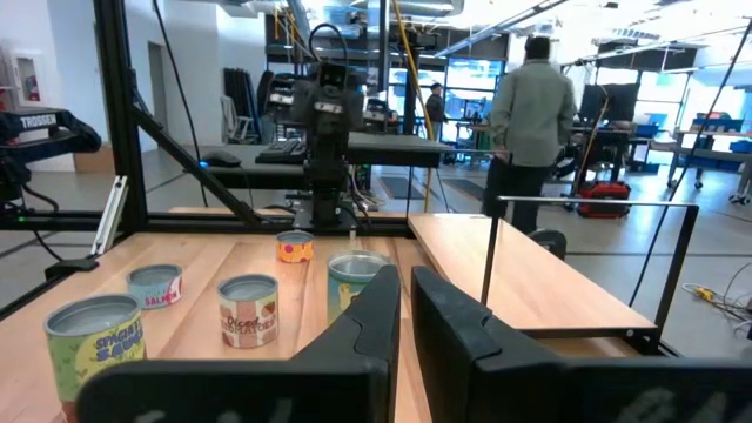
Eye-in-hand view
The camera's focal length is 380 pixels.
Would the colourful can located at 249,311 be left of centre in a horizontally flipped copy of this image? no
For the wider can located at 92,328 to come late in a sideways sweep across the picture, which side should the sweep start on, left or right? right
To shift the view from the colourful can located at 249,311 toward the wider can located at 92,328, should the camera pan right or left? left
